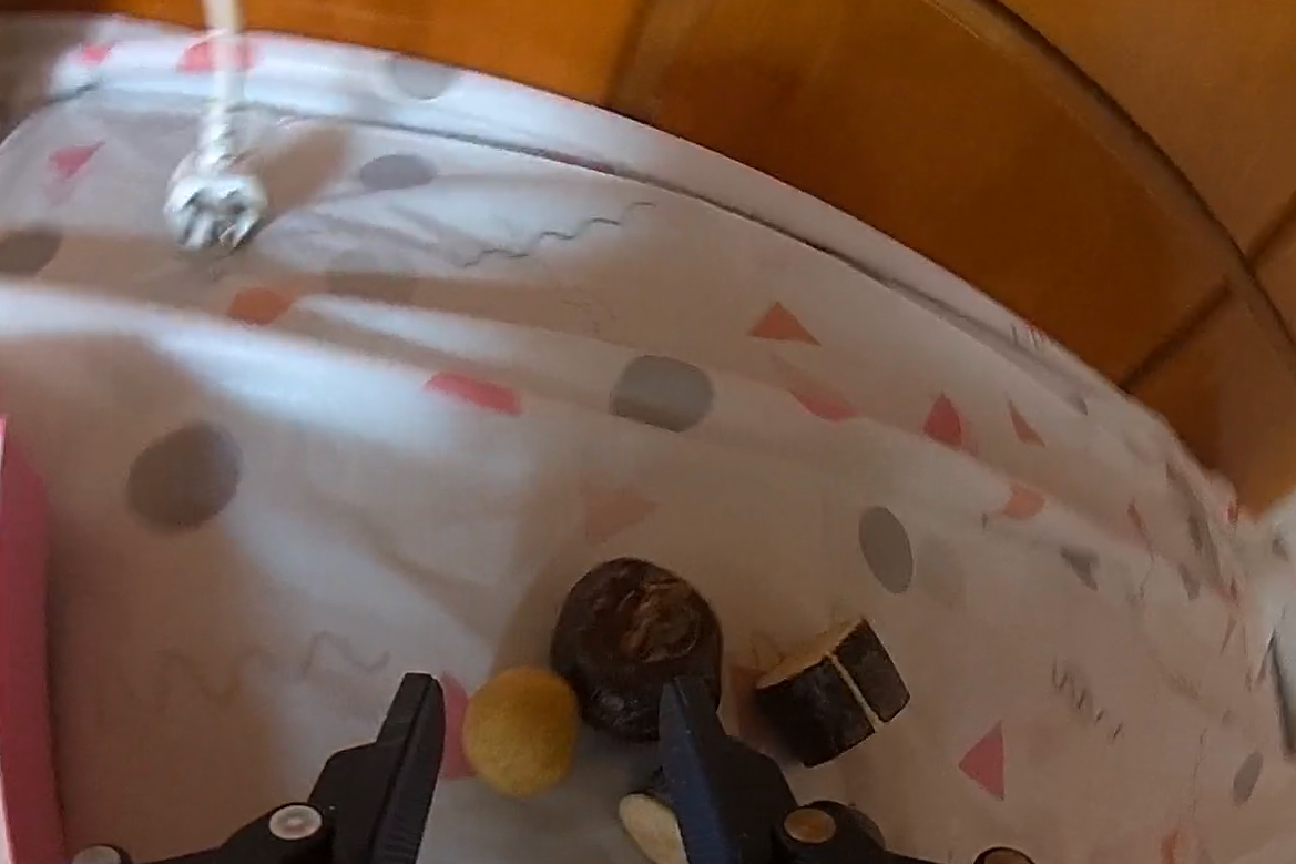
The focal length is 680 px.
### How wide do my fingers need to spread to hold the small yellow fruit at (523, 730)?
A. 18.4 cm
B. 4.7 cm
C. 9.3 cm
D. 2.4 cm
D

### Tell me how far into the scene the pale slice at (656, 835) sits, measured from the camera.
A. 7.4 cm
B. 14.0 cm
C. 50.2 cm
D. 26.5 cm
B

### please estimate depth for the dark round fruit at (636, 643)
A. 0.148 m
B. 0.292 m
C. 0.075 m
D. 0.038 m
A

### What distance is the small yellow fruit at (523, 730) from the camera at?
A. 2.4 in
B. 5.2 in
B

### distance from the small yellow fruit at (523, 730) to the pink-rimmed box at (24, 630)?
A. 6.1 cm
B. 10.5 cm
B

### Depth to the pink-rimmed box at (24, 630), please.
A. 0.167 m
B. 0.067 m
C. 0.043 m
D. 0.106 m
D

